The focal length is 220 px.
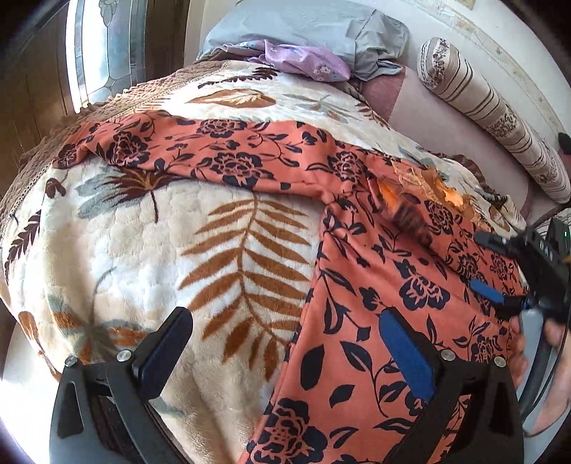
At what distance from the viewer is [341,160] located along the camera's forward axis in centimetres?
27.6

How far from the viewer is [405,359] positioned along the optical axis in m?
0.075

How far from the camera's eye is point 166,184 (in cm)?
19.0

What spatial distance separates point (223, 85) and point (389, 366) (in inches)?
22.14

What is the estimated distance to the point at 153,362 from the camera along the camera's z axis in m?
0.064

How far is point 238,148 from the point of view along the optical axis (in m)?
0.242

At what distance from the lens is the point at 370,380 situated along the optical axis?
0.131 meters

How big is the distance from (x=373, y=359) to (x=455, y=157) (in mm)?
629

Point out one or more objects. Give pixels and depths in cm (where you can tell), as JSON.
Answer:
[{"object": "window", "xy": [104, 46]}, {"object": "gold lace collar", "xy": [410, 176]}, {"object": "leaf-print blanket", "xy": [142, 250], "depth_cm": 14.8}]

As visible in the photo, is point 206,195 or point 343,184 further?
point 343,184

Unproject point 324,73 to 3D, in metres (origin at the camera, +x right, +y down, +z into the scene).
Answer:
(0.100, -0.426, 0.414)

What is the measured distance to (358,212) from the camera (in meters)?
0.213

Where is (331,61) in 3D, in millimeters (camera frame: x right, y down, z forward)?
(119, -465, 399)

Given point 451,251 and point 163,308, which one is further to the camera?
point 451,251

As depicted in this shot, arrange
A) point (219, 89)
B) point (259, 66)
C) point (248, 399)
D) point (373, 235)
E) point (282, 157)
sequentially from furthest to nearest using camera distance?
point (259, 66)
point (219, 89)
point (282, 157)
point (373, 235)
point (248, 399)

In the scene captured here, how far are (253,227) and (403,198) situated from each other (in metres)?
0.204

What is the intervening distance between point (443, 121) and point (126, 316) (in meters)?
0.750

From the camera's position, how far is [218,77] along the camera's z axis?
1.338ft
